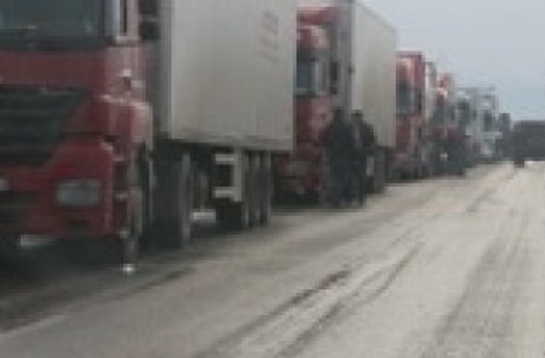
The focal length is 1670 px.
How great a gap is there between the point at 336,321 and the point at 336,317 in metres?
0.22

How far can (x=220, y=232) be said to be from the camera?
23.2 metres

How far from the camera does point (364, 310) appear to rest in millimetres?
13429

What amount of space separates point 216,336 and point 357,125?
21554mm

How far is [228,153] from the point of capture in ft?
72.6

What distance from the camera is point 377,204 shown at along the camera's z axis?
33.4m

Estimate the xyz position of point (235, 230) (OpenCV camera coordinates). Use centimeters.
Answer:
(-52, 72, 2356)

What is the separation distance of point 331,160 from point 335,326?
19.8 metres

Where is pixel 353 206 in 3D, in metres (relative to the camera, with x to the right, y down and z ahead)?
(1.57, 0.53, 32.31)

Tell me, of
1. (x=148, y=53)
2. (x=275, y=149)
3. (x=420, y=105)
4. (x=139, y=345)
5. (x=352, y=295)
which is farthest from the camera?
(x=420, y=105)

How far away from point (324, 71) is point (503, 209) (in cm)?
465

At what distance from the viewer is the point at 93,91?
15193mm

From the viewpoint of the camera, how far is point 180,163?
19.2 meters

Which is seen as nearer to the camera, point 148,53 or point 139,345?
point 139,345

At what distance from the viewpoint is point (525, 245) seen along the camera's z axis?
21.4 metres

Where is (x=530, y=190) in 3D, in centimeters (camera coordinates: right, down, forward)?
(675, 31, 4365)

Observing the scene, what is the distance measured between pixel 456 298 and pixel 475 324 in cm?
183

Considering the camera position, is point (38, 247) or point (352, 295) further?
point (38, 247)

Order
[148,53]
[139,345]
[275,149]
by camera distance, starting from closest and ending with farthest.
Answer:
[139,345]
[148,53]
[275,149]

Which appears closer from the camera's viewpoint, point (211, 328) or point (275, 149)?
point (211, 328)

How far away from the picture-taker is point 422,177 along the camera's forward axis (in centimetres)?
5498

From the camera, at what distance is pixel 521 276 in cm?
1688

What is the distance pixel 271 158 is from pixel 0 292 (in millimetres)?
13299
